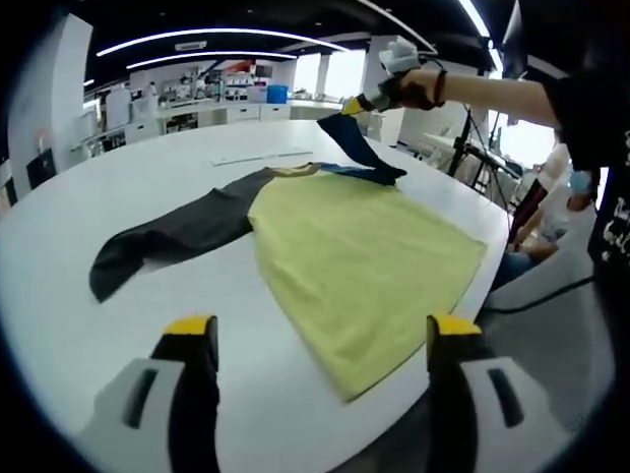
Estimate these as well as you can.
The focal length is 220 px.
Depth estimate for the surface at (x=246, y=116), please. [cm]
204.7 cm
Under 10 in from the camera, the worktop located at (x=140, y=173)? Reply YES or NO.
NO
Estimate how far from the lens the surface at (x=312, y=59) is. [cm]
463.6 cm
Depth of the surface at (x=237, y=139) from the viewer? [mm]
680 mm
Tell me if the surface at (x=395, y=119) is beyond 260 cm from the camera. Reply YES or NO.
YES
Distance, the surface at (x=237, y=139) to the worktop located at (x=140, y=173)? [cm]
36.6 cm
